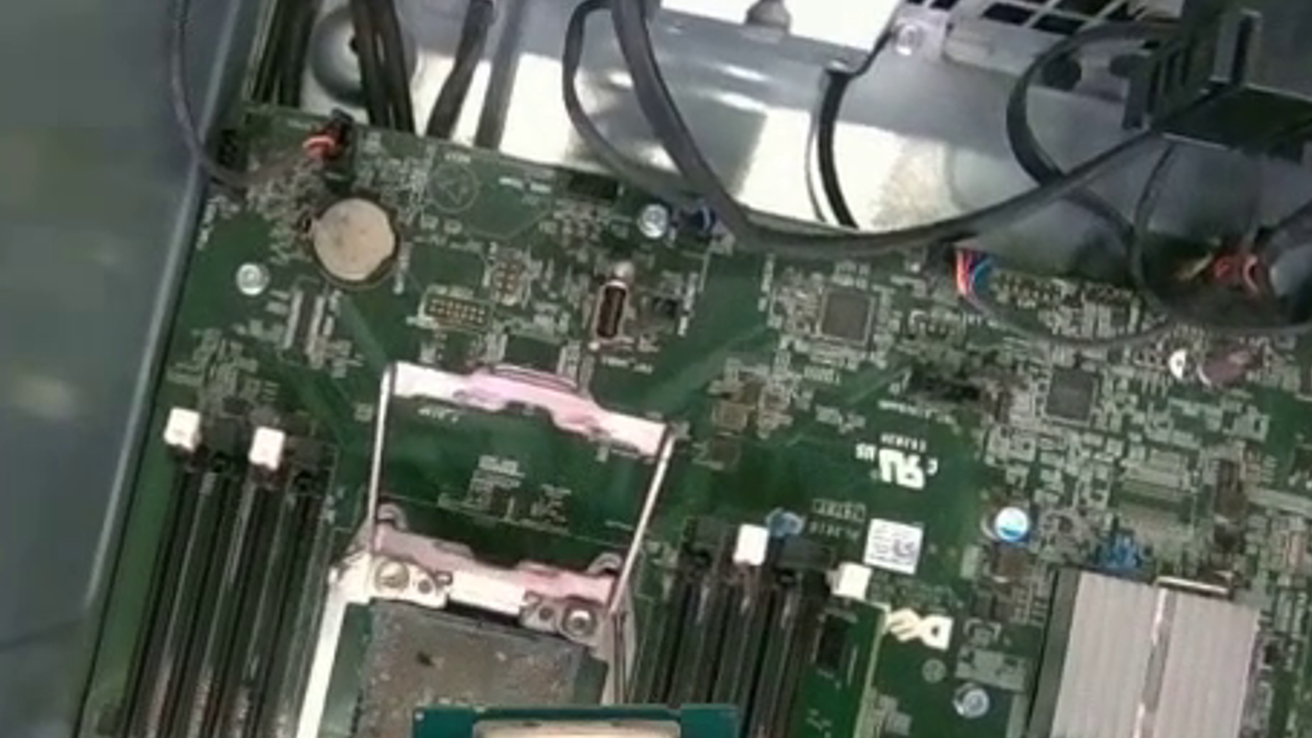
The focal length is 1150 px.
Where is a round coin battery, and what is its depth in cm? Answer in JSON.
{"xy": [353, 234], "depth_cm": 28.0}
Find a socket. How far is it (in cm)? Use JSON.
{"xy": [462, 661], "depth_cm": 27.5}
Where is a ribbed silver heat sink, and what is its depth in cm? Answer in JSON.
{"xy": [1151, 673], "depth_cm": 26.8}
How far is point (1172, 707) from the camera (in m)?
0.266
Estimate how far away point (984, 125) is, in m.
0.300
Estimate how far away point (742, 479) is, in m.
0.281
